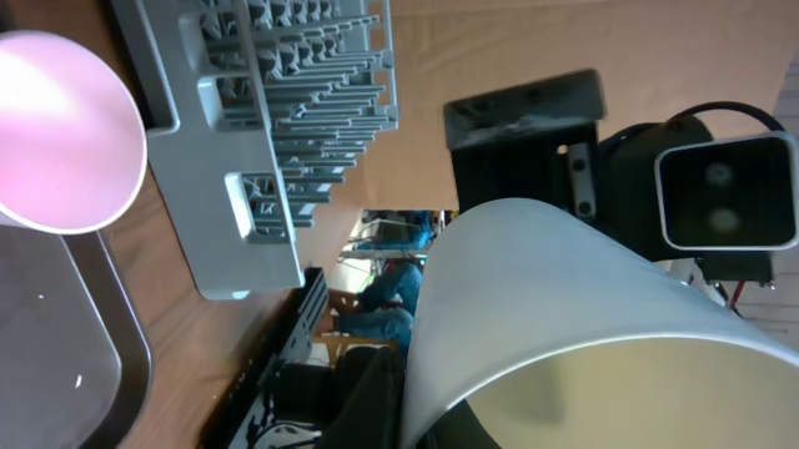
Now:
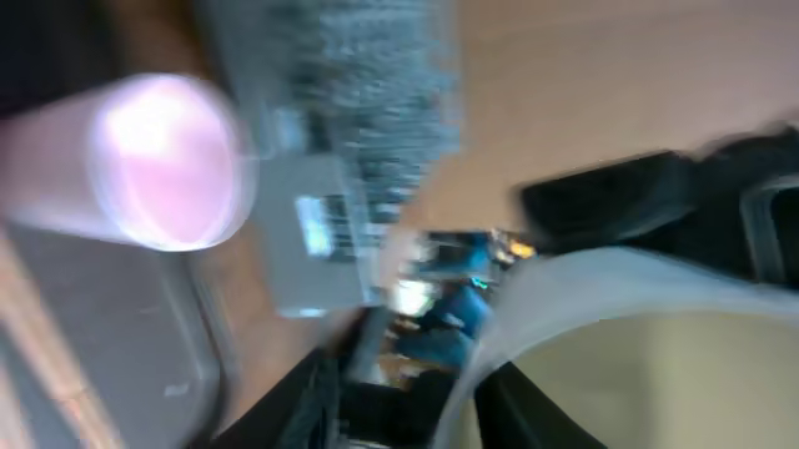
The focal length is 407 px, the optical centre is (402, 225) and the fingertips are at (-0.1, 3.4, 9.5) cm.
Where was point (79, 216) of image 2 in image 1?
out of view
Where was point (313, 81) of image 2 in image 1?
[237, 49]
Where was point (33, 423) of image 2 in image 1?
out of view
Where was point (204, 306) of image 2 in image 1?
[121, 286]
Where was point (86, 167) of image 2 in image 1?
out of view
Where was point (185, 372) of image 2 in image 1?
[99, 360]
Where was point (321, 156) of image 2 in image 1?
[244, 131]
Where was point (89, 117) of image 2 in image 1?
out of view
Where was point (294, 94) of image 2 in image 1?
[211, 60]
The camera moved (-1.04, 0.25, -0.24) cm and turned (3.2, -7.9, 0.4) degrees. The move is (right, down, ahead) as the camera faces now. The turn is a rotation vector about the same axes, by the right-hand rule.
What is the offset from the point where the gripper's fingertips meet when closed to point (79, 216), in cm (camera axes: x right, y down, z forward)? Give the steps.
Same point in image 1: out of view, so can't triangulate
Depth by eye: about 16.6 cm
Right of the camera: about -13.4 cm
Down from the camera: about -0.4 cm
From the fingertips = (right, down, depth) - fingertips = (-13.4, -0.4, 16.6) - (-0.1, 3.4, 9.5) = (-13.3, -3.8, 7.1) cm
Between the fingers? no
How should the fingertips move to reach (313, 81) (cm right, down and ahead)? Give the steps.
Same point in image 1: (237, 49)
Lens distortion: small, but the parallax is too slight for a reliable depth
Depth by eye: about 28.7 cm
Right of the camera = (x - centre x) * depth / focal length = (313 - 402) * 28.7 / 407 = -6.3 cm
Down from the camera = (y - centre y) * depth / focal length = (81 - 225) * 28.7 / 407 = -10.2 cm
From the fingertips = (right, down, depth) - fingertips = (-6.3, -10.2, 28.7) - (-0.1, 3.4, 9.5) = (-6.2, -13.6, 19.2) cm
Between the fingers? no
